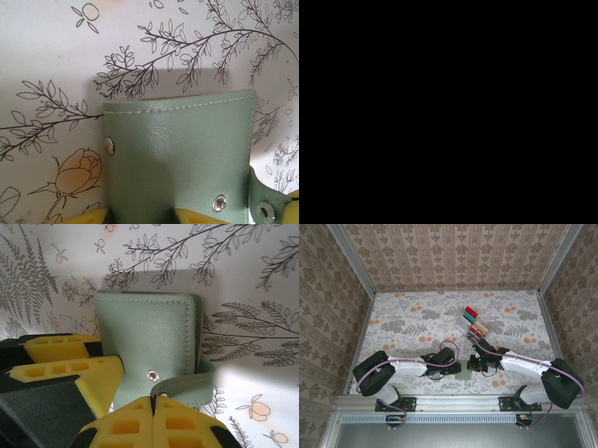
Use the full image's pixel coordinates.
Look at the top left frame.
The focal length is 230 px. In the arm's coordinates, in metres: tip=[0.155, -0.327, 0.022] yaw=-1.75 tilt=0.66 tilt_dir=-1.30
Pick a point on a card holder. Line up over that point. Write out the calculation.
Card holder: pixel (182, 147)
Spot straight below the gripper: (141, 219)
Offset right in the picture ≈ 0.012 m
Offset up in the picture ≈ 0.031 m
Picture right, in the arm's axes = (cos(yaw), sin(yaw)) = (cos(-1.75), sin(-1.75)) = (-0.178, -0.984)
Picture up, in the arm's axes = (-sin(yaw), cos(yaw)) = (0.984, -0.178)
Move = offset right × picture right + offset up × picture up = 0.012 × (-0.178, -0.984) + 0.031 × (0.984, -0.178) = (0.028, -0.017) m
Target = tip + move = (0.155, -0.327) + (0.028, -0.017) = (0.183, -0.344) m
Length of the move = √(0.028² + (-0.017)²) = 0.033 m
Lined up before moving (within 0.02 m)? 0.033 ≥ 0.02, so no
